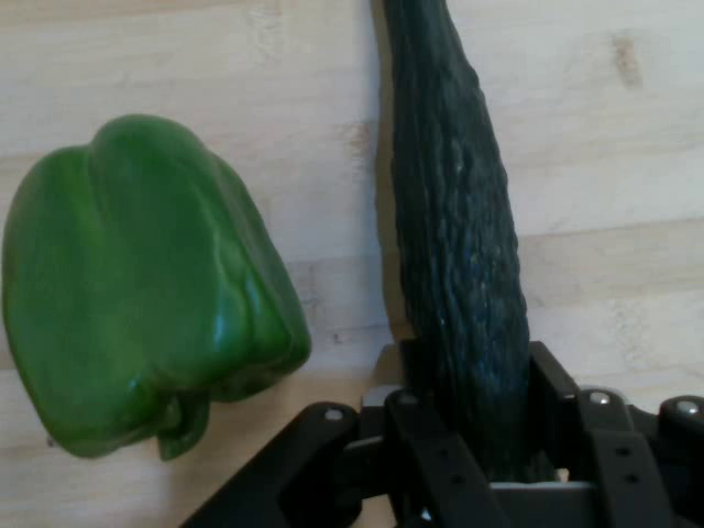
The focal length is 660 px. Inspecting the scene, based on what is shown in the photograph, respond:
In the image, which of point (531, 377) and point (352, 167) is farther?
point (352, 167)

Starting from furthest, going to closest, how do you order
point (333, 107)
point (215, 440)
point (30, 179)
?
1. point (333, 107)
2. point (215, 440)
3. point (30, 179)

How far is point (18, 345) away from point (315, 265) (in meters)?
0.093

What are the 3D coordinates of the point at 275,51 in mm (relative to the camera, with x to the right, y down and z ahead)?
(-27, -75, 235)

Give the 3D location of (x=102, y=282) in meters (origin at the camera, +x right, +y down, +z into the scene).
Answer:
(-0.060, 0.005, 0.160)

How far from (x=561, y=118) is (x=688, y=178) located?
0.047 m

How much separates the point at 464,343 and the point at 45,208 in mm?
110

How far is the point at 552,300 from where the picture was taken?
0.221m

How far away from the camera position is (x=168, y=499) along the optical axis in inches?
8.16

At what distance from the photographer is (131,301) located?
0.518 feet

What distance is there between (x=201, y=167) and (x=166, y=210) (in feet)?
0.049

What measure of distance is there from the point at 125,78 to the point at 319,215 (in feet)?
0.270

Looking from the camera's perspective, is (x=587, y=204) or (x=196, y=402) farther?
(x=587, y=204)

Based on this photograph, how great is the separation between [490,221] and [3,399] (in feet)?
0.525

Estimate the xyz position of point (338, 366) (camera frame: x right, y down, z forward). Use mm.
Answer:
(-5, 34, 216)

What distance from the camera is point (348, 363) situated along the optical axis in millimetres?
216

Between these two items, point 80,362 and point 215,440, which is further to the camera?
point 215,440

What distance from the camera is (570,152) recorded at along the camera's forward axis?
23.0 cm

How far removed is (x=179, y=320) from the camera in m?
0.155

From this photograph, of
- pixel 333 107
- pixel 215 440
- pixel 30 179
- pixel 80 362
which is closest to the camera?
pixel 80 362

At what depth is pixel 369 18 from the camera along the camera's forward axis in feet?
0.783

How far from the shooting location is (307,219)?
0.224 metres

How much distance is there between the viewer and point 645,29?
240mm
